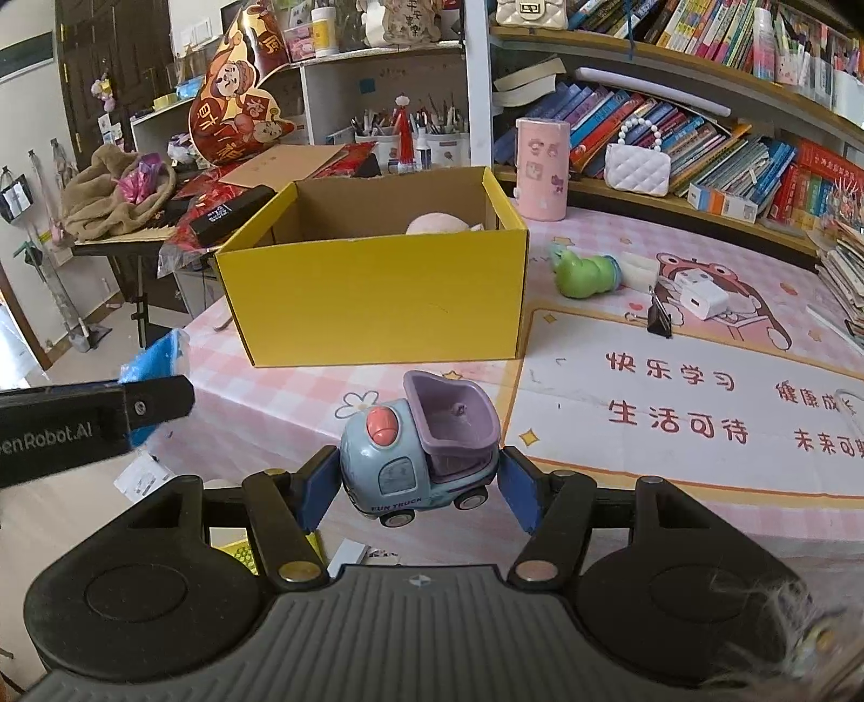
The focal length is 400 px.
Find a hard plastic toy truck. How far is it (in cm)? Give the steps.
Location: (421, 449)
Edges: (340, 465), (499, 425)
Apparent span = sqrt((499 - 340)^2 + (465 - 425)^2) = 164 px
True span: about 5.0 cm
Depth = focal length * true span / apparent span = 400 * 5.0 / 164 = 12.2 cm
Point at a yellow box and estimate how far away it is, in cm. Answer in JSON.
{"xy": [378, 302], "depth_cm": 30.9}
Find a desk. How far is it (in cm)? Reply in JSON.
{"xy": [594, 335], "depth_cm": 36.7}
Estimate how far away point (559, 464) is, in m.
0.26
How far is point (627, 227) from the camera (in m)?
0.59
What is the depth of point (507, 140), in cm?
71.4
